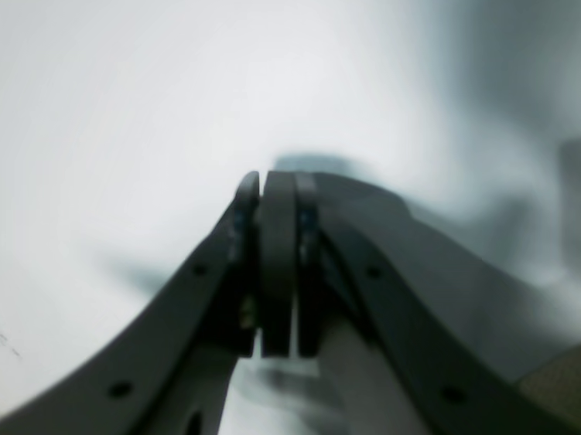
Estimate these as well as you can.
Along the camera's viewing axis, point x=174, y=223 is fourteen centimetres out.
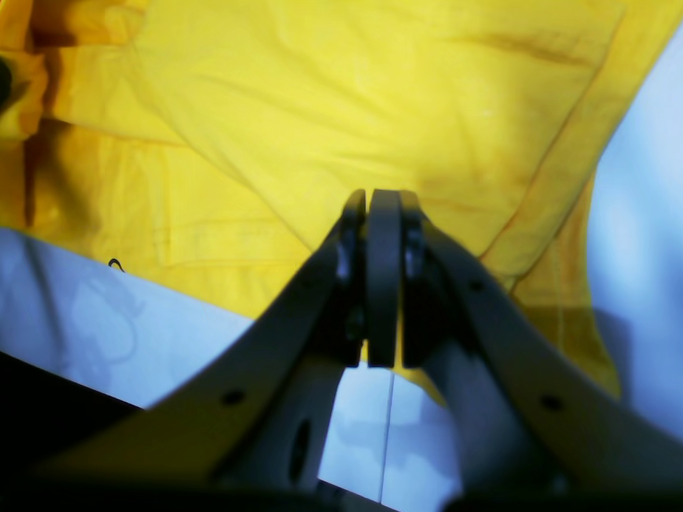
Along the camera's viewing axis, the T-shirt at pixel x=360, y=92 is nineteen centimetres out.
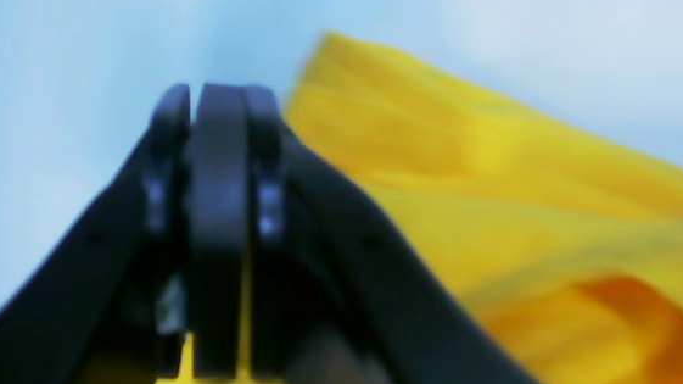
Along the camera's viewing axis, point x=95, y=273 is seven centimetres out.
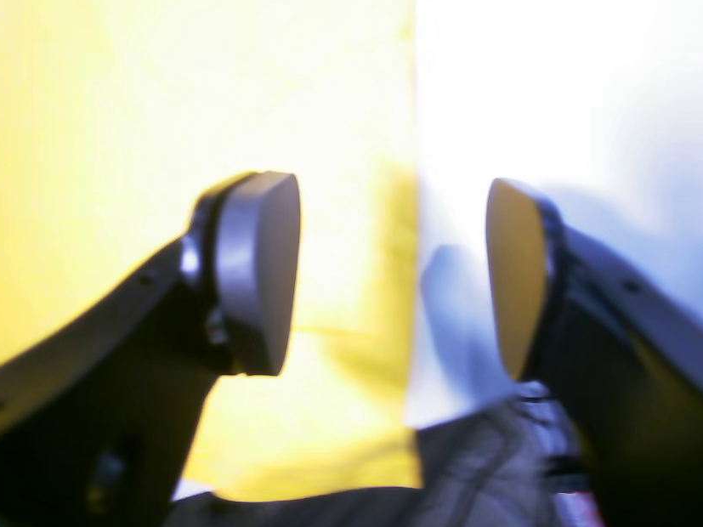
Along the camera's viewing axis, the T-shirt at pixel x=122, y=115 is twenty-seven centimetres out.
